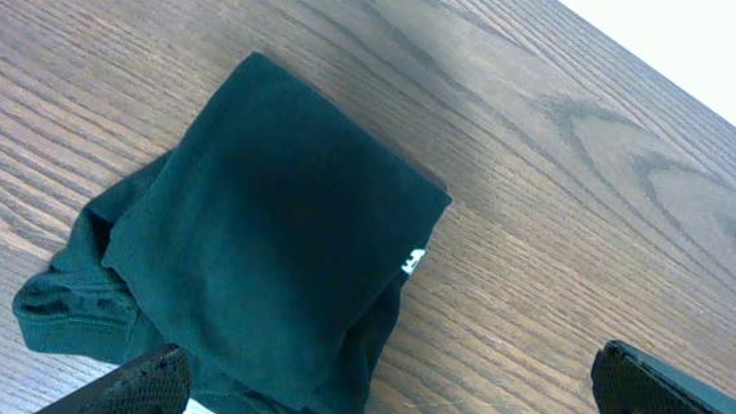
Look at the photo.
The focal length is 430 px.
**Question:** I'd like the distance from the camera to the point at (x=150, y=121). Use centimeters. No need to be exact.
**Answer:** 26 centimeters.

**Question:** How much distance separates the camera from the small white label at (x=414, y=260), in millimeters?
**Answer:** That's 267 millimeters.

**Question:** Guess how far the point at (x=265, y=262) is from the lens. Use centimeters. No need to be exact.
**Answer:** The camera is 23 centimeters from the point at (x=265, y=262).

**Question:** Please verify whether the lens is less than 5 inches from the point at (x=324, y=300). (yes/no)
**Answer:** no

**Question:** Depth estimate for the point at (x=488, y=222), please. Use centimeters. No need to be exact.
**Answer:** Depth: 30 centimeters.

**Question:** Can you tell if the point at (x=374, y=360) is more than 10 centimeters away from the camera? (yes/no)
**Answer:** yes

